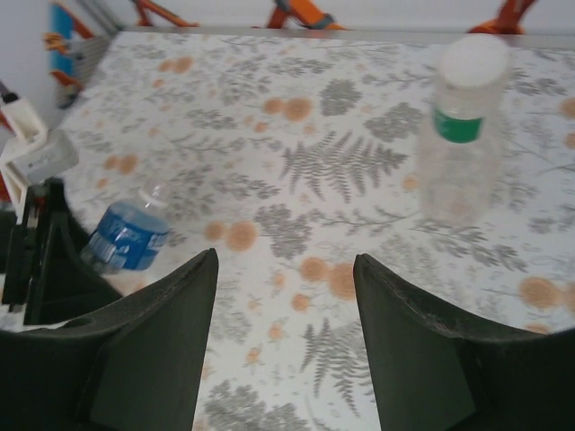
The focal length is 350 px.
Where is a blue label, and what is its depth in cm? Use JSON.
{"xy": [124, 246], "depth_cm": 33.5}
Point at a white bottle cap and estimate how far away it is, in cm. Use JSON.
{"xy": [476, 62], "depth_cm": 19.8}
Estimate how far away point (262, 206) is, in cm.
45.5
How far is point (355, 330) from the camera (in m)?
0.361
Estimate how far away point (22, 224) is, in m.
0.281
